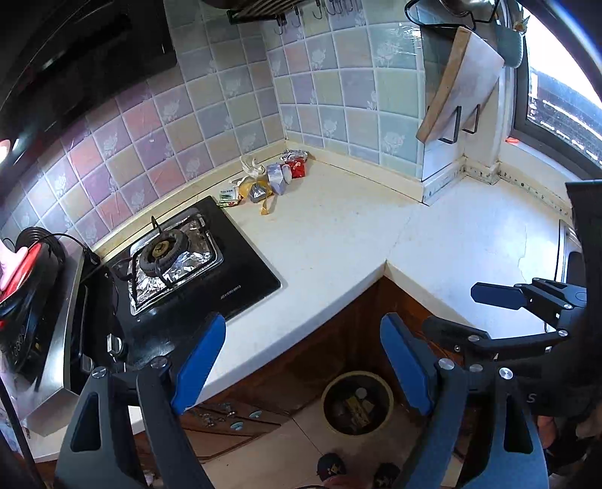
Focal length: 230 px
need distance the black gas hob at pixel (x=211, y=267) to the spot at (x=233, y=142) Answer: About 44.8 cm.
